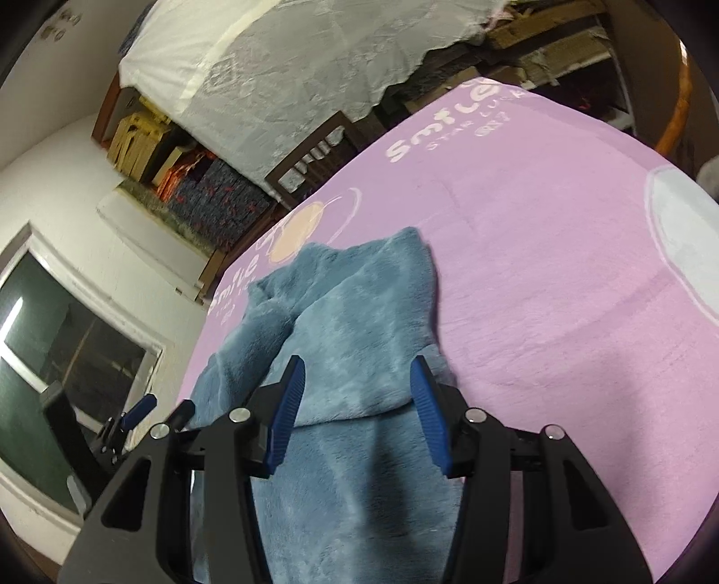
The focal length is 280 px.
Operator: Which is the more faraway one, the chair located at 310,157 or the peach circle located at 294,238?
Robot: Probably the chair.
Operator: Need to know the nearer one: pixel 234,216 or the pink blanket located at 539,270.
Robot: The pink blanket located at 539,270, it seems.
Operator: What's the depth to pixel 546,224?
Robot: I'd estimate 0.166 m.
Operator: distance from camera to pixel 404,318?
Robot: 0.183 m.
Operator: What's the camera's distance to pixel 290,155?
Robot: 0.802 m, roughly.
Operator: Need depth of pixel 447,329 from the camera.
Robot: The camera is 0.182 m from pixel 447,329.
